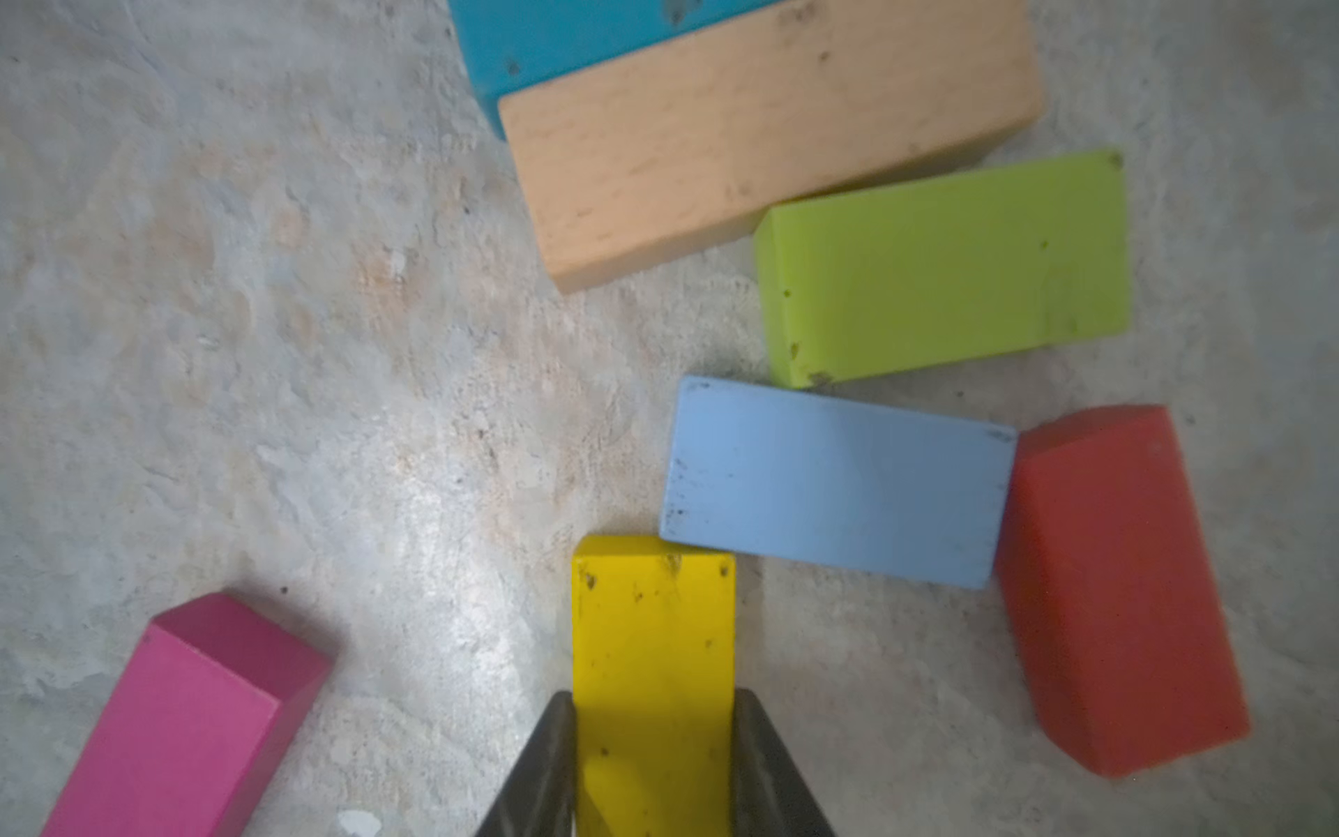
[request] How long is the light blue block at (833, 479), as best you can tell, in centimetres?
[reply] approx. 6.0 centimetres
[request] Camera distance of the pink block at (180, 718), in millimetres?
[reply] approx. 88 millimetres
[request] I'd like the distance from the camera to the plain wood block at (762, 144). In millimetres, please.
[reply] approx. 81 millimetres
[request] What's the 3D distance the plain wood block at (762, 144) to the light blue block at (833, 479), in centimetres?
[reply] approx. 5.6 centimetres
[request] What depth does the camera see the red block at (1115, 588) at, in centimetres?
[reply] approx. 8.5 centimetres
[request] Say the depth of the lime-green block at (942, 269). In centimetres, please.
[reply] approx. 8.2 centimetres
